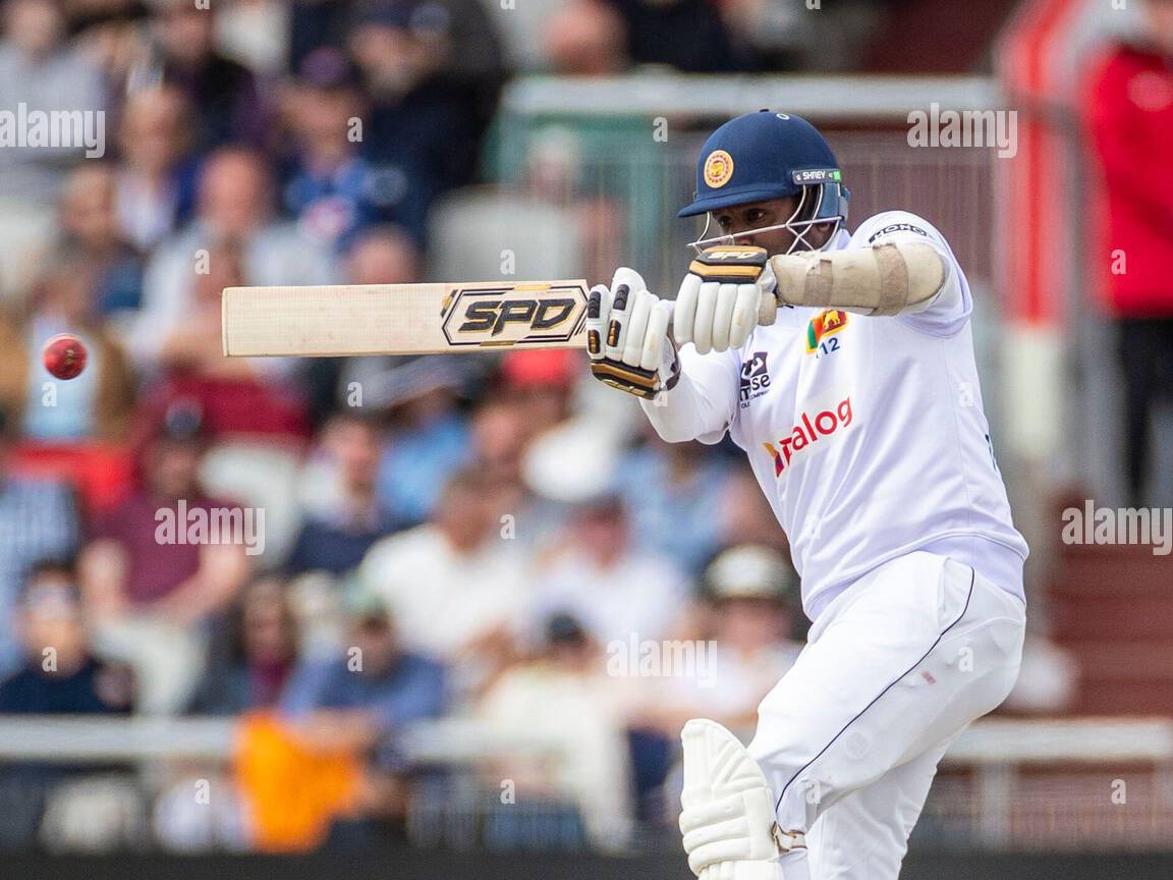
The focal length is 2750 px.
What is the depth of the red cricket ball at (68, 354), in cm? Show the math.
Opposite edges: (41, 357), (88, 357)
True span ≈ 11.9 cm
Span in the image = 88 - 41 = 47 px
Distance = focal length · true span / span in the image = 2750 · 11.9 / 47 = 696.3 cm
